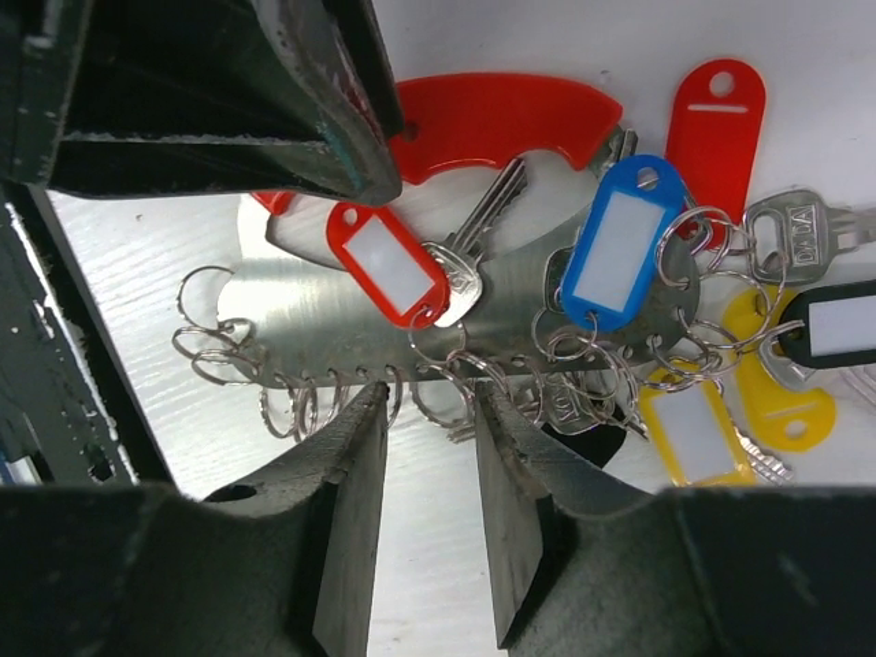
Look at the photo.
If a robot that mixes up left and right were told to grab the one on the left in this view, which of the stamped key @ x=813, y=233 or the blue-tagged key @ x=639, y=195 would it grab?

the stamped key

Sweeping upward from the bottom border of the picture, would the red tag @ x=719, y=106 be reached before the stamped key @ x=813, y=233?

no

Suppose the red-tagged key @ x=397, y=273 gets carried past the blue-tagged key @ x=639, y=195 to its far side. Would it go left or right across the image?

right

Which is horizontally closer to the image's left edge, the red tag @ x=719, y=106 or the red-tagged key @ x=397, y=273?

the red-tagged key

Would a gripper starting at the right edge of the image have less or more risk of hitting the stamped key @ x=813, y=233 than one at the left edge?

more

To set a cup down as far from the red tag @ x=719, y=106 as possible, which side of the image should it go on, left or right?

left

